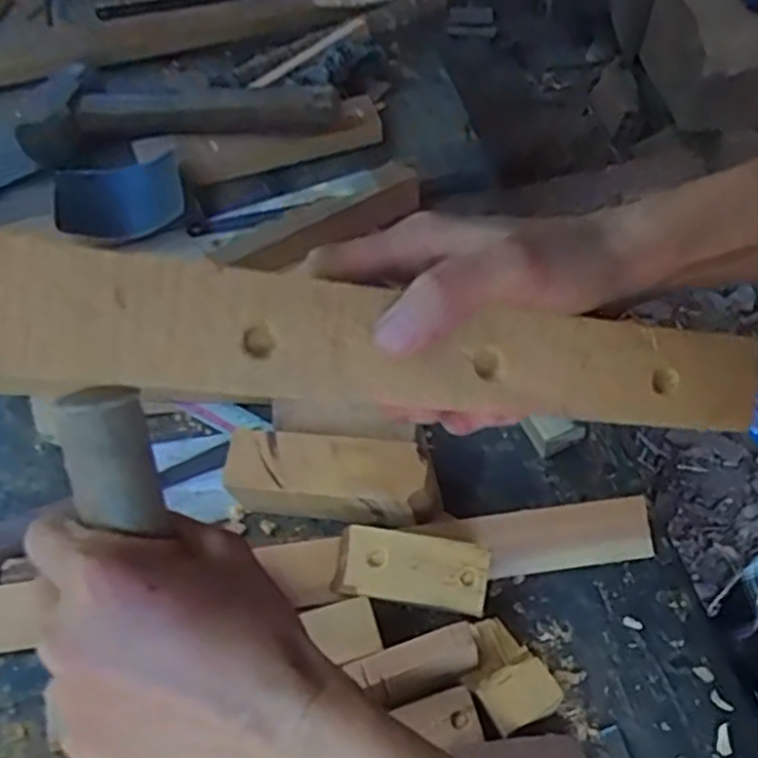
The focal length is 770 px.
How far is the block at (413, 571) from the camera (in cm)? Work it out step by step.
Edge pixels: (340, 558), (489, 582)
Physical size ≈ 11.0 cm
Apparent size = sqrt((489 - 340)^2 + (582 - 558)^2) = 151 px
Depth = focal length * physical size / apparent size = 770 * 11.0 / 151 = 56.1 cm
